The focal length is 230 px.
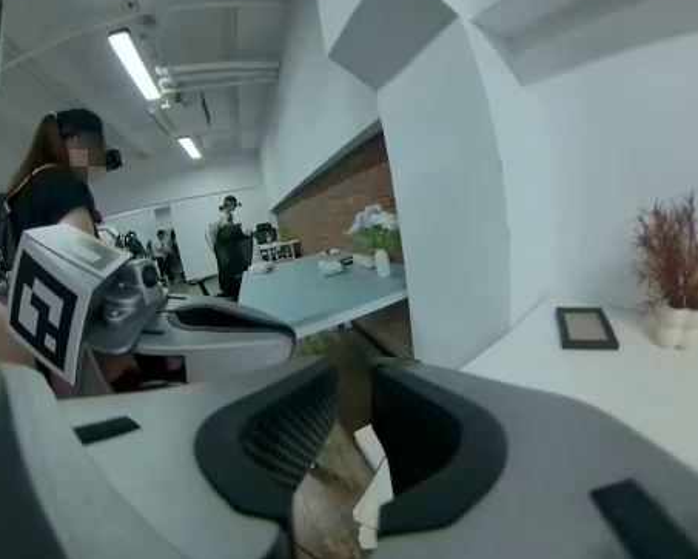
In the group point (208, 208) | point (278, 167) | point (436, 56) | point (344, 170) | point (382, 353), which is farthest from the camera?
point (208, 208)

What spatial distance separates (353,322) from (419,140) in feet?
5.594

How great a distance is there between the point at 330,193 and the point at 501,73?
145.5cm

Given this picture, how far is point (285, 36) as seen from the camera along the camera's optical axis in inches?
53.14

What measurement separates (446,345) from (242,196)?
5186mm

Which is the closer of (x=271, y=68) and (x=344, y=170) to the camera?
(x=344, y=170)

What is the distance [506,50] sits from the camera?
337 mm

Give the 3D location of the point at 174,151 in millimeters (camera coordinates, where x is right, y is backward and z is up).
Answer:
(-3837, -3927, 2656)

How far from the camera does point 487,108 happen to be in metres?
0.340

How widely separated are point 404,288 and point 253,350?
76.5cm

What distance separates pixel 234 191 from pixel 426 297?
512.8cm

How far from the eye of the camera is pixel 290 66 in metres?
1.438

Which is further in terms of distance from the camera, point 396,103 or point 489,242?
point 396,103

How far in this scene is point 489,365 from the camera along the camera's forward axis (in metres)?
0.371

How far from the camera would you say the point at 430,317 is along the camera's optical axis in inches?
28.75

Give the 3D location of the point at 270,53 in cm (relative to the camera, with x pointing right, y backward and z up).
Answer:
(-87.0, -174.5, 238.7)

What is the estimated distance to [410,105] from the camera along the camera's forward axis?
0.513 m

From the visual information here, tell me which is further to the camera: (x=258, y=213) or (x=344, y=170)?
(x=258, y=213)

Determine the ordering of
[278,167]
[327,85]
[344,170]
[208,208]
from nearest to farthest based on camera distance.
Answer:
[327,85]
[344,170]
[278,167]
[208,208]

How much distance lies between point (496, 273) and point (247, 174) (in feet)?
17.639

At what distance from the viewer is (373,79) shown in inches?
22.15

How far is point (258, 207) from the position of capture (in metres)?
4.815

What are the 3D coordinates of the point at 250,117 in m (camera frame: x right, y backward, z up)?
(-1.626, -3.069, 2.568)
